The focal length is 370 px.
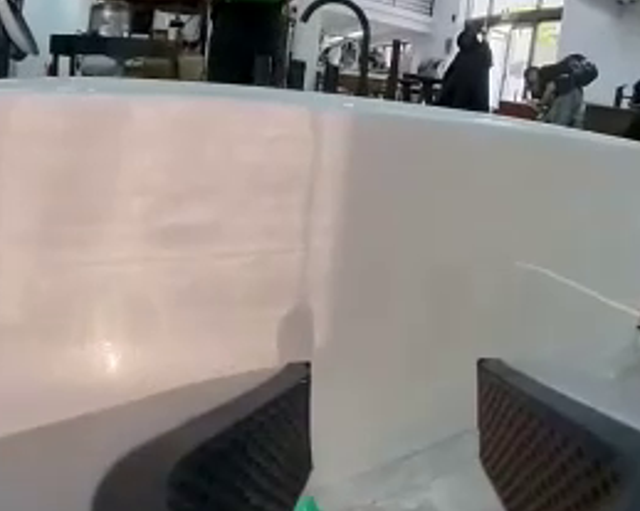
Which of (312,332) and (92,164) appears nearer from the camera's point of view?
(92,164)

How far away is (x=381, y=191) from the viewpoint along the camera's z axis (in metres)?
0.372

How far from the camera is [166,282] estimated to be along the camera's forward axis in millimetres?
342

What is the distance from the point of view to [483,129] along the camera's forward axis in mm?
380

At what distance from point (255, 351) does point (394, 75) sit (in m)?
0.933

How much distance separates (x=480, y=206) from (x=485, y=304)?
0.165 meters

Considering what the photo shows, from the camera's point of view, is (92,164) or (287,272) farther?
(287,272)

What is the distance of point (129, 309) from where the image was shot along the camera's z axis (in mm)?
341

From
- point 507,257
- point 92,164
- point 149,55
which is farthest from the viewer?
point 149,55

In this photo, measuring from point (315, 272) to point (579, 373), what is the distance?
2.561 feet

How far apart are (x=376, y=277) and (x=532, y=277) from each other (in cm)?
28.9

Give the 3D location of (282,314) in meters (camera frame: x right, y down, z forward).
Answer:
(-0.039, 0.062, 0.399)

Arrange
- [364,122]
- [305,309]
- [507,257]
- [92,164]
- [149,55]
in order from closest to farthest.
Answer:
[92,164] → [364,122] → [305,309] → [507,257] → [149,55]

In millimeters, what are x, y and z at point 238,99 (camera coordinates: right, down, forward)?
(-71, -126, 292)

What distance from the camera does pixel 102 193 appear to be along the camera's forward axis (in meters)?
0.289

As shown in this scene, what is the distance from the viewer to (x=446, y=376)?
1.821 feet

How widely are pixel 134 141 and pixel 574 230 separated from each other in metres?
0.619

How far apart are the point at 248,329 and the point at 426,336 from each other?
0.790ft

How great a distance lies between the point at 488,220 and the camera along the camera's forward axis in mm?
442

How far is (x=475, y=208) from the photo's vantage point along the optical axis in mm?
426

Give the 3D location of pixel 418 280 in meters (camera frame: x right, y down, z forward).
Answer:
(0.118, 0.032, 0.442)

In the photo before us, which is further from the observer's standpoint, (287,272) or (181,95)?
(287,272)

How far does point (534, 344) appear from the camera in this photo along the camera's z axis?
621 millimetres
